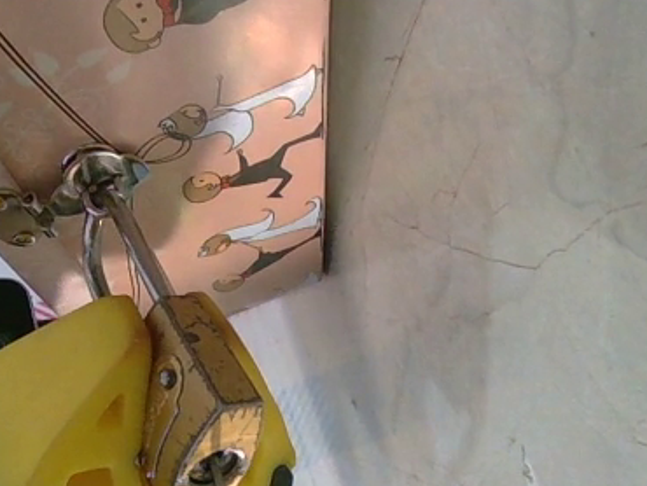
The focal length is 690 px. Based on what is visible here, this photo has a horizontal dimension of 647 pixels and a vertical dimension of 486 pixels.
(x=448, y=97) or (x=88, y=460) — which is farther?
(x=448, y=97)

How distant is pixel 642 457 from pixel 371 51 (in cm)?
9.7

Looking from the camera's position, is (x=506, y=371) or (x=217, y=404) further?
(x=506, y=371)

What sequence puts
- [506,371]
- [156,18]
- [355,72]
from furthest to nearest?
1. [355,72]
2. [506,371]
3. [156,18]

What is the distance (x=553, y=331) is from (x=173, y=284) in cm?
11.6

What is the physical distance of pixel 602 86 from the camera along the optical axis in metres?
0.094

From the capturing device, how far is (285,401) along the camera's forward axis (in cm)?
48.4

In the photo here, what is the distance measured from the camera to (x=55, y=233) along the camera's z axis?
149 millimetres

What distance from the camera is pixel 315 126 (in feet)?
0.575

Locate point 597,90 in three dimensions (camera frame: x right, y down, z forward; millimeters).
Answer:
(35, -20, 95)

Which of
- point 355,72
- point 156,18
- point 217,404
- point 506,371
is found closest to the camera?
point 217,404

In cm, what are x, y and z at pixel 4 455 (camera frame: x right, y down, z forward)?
(-5.0, 3.3, 10.1)

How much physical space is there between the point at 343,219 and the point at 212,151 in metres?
0.063

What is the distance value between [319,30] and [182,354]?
8.0cm

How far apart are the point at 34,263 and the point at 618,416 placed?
0.408ft

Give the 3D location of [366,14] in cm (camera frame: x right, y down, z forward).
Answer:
(0.9, -4.8, 15.2)

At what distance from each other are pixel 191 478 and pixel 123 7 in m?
0.079

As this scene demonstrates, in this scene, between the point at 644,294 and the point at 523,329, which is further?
the point at 523,329

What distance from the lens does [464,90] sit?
0.125 metres

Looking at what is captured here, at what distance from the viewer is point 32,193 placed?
0.449 feet

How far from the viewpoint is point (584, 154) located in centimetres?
10.1

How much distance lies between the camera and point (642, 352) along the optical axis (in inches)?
4.06

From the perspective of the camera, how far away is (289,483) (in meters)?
0.132
